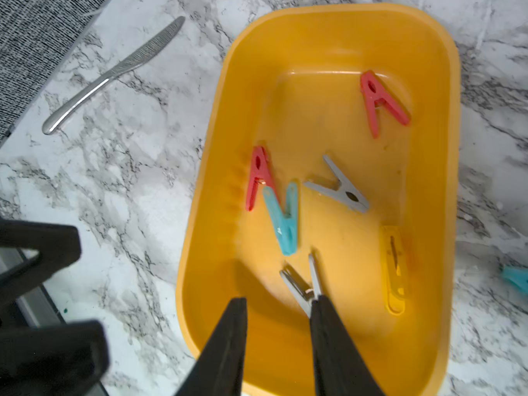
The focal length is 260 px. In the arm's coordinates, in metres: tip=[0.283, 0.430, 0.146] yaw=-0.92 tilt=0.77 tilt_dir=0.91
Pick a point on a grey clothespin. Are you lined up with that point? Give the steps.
Grey clothespin: at (346, 193)
Going straight down, the gripper lands at: (317, 277)
Error right in the picture ≈ 0.026 m
Error up in the picture ≈ 0.063 m
Picture right, in the arm's axes = (cos(yaw), sin(yaw)) = (cos(-0.92), sin(-0.92)) = (0.606, -0.796)
Picture up, in the arm's axes = (-sin(yaw), cos(yaw)) = (0.796, 0.606)
Move = error right × picture right + error up × picture up = 0.026 × (0.606, -0.796) + 0.063 × (0.796, 0.606) = (0.066, 0.017) m
Target = tip + move = (0.283, 0.430) + (0.066, 0.017) = (0.349, 0.447) m
Length of the move = √(0.066² + 0.017²) = 0.068 m
Lined up (within 0.02 m)? 0.068 ≥ 0.02, so no
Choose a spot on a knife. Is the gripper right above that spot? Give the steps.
Knife: at (155, 45)
Going straight down, the gripper lands at: (317, 277)
Error right in the picture ≈ -0.190 m
Error up in the picture ≈ 0.244 m
Picture right, in the arm's axes = (cos(yaw), sin(yaw)) = (cos(-0.92), sin(-0.92)) = (0.606, -0.796)
Picture up, in the arm's axes = (-sin(yaw), cos(yaw)) = (0.796, 0.606)
Move = error right × picture right + error up × picture up = -0.190 × (0.606, -0.796) + 0.244 × (0.796, 0.606) = (0.079, 0.299) m
Target = tip + move = (0.283, 0.430) + (0.079, 0.299) = (0.362, 0.729) m
Length of the move = √(0.079² + 0.299²) = 0.309 m
Lined up (within 0.02 m)? 0.309 ≥ 0.02, so no
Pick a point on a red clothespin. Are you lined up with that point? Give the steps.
Red clothespin: at (377, 96)
Going straight down, the gripper lands at: (317, 277)
Error right in the picture ≈ 0.057 m
Error up in the picture ≈ 0.138 m
Picture right, in the arm's axes = (cos(yaw), sin(yaw)) = (cos(-0.92), sin(-0.92)) = (0.606, -0.796)
Picture up, in the arm's axes = (-sin(yaw), cos(yaw)) = (0.796, 0.606)
Move = error right × picture right + error up × picture up = 0.057 × (0.606, -0.796) + 0.138 × (0.796, 0.606) = (0.144, 0.038) m
Target = tip + move = (0.283, 0.430) + (0.144, 0.038) = (0.427, 0.468) m
Length of the move = √(0.144² + 0.038²) = 0.149 m
Lined up (within 0.02 m)? 0.149 ≥ 0.02, so no
